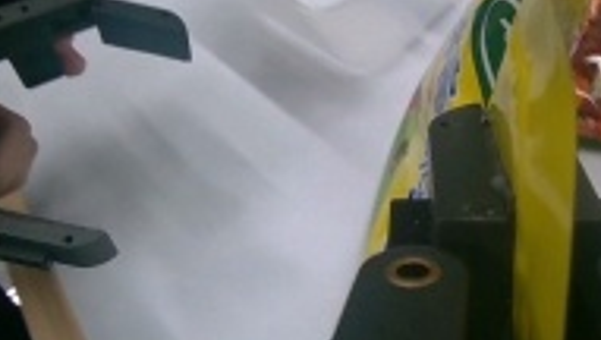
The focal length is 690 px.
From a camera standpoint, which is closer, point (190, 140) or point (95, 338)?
point (95, 338)

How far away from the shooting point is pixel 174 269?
0.33 metres

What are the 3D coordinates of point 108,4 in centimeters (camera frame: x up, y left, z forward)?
(6.9, 7.7, 29.7)

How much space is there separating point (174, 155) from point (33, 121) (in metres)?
0.14

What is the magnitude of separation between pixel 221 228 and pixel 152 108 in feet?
0.36

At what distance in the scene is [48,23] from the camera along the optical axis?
295mm

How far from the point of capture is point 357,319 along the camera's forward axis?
6.5cm

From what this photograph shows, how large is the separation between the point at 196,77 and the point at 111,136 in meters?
0.06

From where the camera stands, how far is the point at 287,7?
0.32 metres

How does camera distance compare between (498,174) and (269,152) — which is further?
(269,152)

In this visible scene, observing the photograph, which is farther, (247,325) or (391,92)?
(391,92)

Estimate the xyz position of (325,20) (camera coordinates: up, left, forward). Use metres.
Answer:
(0.064, -0.011, 0.292)

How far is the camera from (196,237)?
330mm

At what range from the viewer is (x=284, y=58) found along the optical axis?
370mm

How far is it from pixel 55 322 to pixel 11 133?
0.09 metres

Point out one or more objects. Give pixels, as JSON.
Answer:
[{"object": "pouch", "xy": [542, 108]}]

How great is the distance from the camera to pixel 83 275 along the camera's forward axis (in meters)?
0.35

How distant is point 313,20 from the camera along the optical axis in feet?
0.98
